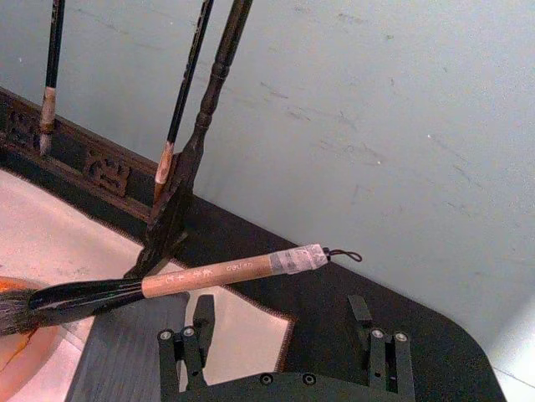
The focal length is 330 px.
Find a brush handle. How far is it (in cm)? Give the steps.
Pixel: (296, 260)
Edge pixels: (142, 290), (324, 254)
Apparent size = √((324 − 142)² + (290 − 254)²) = 186 px
Real size ≈ 11.4 cm
Depth = focal length × real size ÷ apparent size = 330 × 11.4 ÷ 186 = 20.2 cm
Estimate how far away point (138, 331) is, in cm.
21.7
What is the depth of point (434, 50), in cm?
35.7
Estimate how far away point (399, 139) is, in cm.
39.8
